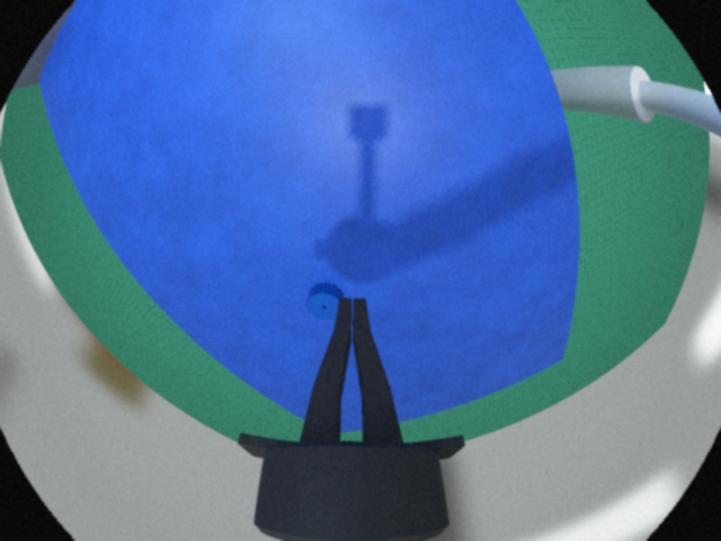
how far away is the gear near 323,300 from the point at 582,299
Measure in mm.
roughly 2285 millimeters
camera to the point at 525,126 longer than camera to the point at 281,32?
Yes
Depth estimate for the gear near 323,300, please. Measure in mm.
294 millimeters, roughly.
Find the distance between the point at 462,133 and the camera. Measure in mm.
204 millimeters.
